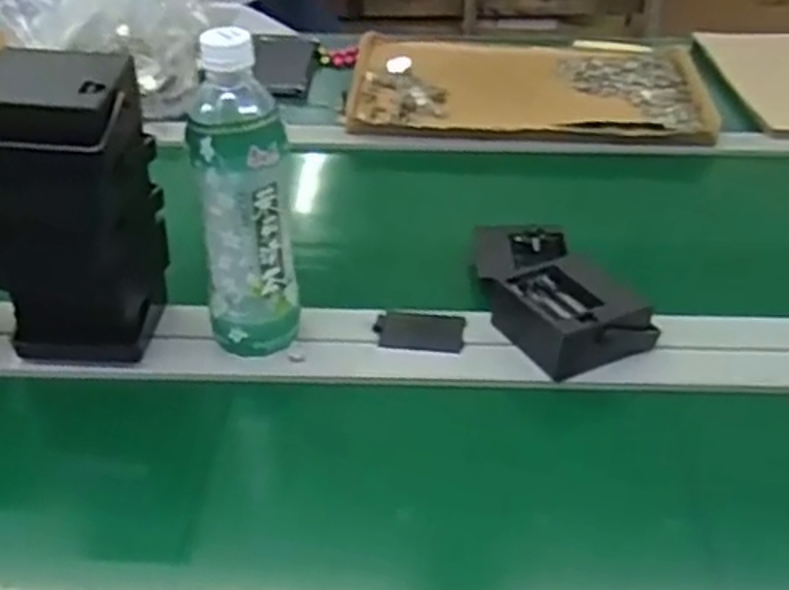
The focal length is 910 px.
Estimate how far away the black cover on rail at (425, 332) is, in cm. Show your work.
Edge pixels: (372, 328), (463, 335)
Actual size ≈ 6.9 cm
Size in the image = √((463 - 372)² + (335 - 328)²) = 91 px
Distance = focal length · actual size / size in the image = 910 · 6.9 / 91 = 69.0 cm
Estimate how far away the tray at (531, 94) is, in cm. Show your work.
Edge pixels: (351, 82), (711, 96)
Actual size ≈ 40.8 cm
Size in the image = √((711 - 351)² + (96 - 82)²) = 360 px
Distance = focal length · actual size / size in the image = 910 · 40.8 / 360 = 103.1 cm
